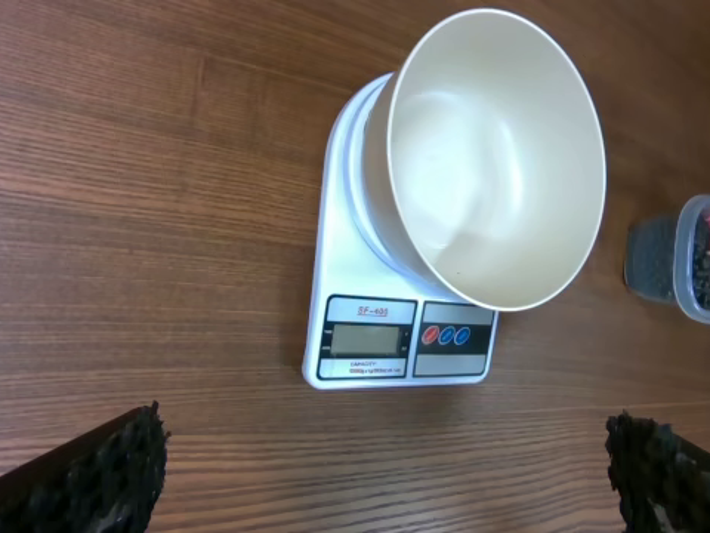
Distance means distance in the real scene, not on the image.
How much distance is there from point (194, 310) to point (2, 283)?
0.294 ft

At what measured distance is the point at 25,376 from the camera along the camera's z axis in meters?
0.253

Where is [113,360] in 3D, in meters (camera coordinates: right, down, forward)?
(-0.129, 0.051, 0.270)

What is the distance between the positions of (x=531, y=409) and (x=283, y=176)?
0.952 feet

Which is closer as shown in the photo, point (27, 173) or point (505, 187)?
point (27, 173)

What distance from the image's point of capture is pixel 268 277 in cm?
30.6

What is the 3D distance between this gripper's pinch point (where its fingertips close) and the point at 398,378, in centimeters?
24.1

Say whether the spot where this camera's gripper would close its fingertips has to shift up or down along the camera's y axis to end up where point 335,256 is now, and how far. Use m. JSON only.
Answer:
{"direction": "up", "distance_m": 0.040}

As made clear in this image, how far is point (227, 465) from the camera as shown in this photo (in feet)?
0.974

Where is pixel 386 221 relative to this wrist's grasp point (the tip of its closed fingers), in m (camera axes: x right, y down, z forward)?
(0.009, -0.057, 0.151)

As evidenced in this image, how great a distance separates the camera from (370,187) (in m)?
0.253

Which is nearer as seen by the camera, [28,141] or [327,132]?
[28,141]

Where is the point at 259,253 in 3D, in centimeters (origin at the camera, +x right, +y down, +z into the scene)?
(-5.8, -0.8, 30.3)

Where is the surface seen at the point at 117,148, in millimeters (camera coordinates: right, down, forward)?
(-127, -63, 269)

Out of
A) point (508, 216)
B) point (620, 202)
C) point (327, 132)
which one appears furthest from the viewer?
point (620, 202)

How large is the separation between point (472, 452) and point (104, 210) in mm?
313

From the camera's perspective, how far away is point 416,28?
0.352 metres

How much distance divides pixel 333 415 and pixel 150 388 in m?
0.116

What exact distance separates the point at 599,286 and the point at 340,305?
28.7 cm

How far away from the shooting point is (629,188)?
0.469 m

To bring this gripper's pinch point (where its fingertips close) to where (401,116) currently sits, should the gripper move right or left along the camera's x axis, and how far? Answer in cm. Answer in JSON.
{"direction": "right", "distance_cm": 2.3}

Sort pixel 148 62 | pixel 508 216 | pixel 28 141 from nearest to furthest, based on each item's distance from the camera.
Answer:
pixel 28 141, pixel 148 62, pixel 508 216

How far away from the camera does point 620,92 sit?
0.460 m

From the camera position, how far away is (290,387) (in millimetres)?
314

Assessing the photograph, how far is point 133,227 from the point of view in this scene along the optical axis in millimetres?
273

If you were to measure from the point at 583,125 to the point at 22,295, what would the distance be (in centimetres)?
33.1

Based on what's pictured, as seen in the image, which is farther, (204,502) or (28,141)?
(204,502)
